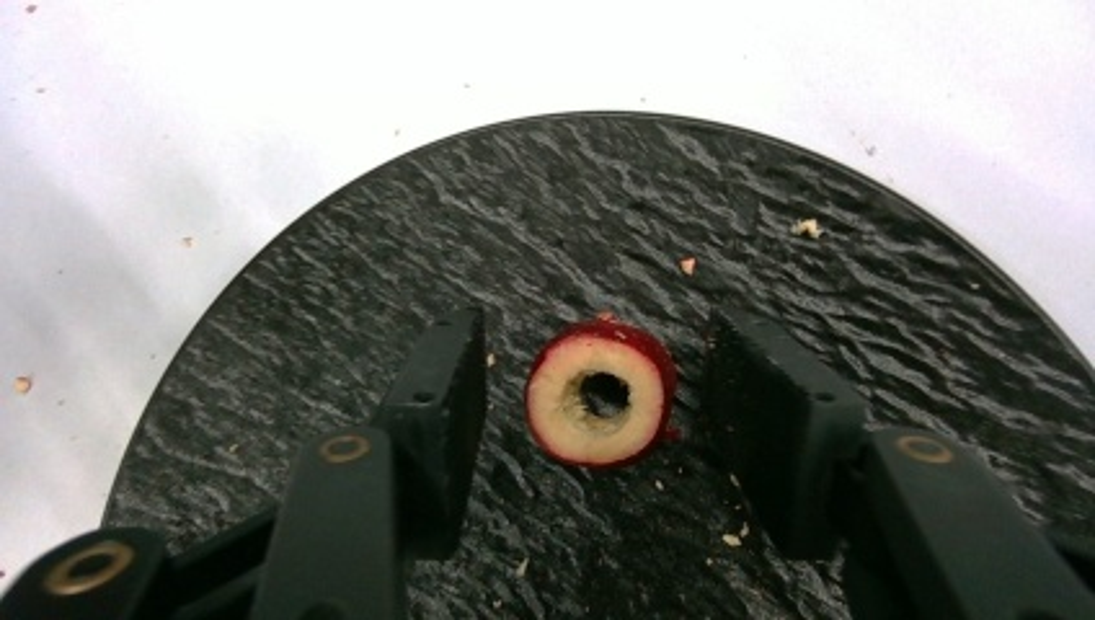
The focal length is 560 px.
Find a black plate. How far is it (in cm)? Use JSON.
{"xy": [533, 220], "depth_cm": 12.9}
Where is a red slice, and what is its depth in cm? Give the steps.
Pixel: (603, 381)
Edges: (581, 463), (616, 323)
Size in pixels = √((616 − 581)² + (463 − 323)²) = 144 px
Real size ≈ 2.8 cm
Distance from the camera = focal length × real size ÷ size in pixels = 560 × 2.8 ÷ 144 = 10.9 cm
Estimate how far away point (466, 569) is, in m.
0.122
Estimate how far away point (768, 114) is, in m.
0.143
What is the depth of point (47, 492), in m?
0.153
